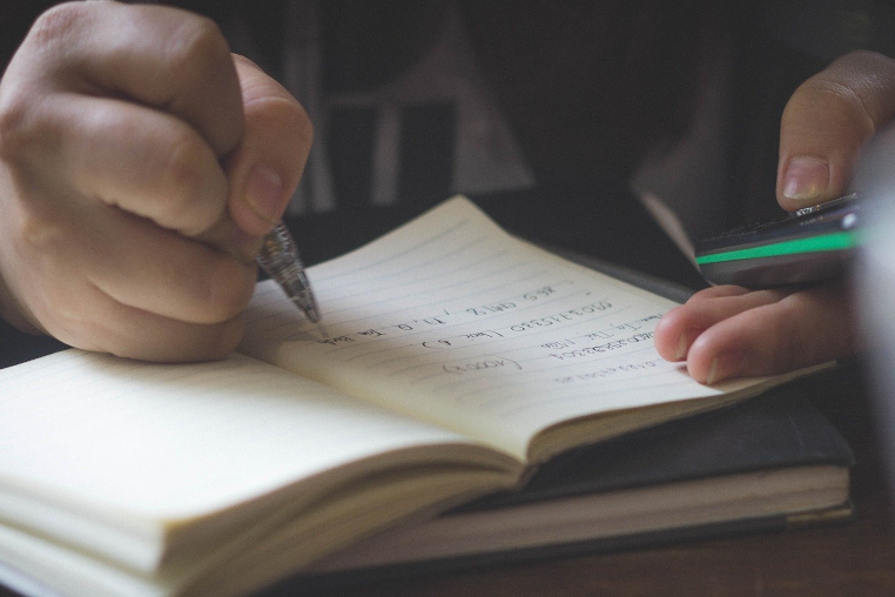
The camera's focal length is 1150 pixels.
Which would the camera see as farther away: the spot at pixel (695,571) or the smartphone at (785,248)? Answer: smartphone at (785,248)
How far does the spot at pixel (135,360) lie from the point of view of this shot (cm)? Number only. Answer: 28.9
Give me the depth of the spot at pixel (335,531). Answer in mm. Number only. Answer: 226
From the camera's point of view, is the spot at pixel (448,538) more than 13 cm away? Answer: yes
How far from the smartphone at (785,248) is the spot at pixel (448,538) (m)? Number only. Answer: 0.107
